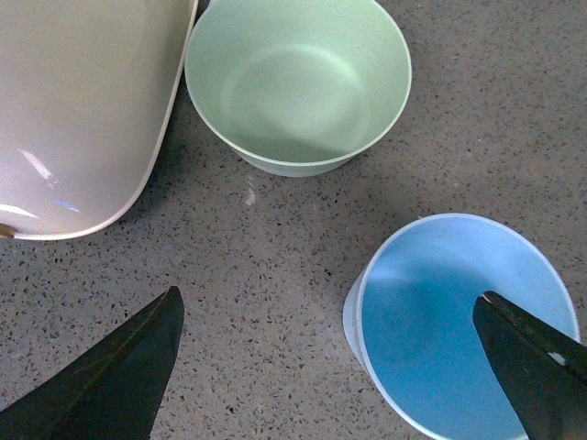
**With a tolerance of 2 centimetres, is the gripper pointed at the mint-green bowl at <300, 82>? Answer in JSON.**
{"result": false}

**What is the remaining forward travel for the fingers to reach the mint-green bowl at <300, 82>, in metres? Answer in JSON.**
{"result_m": 0.17}

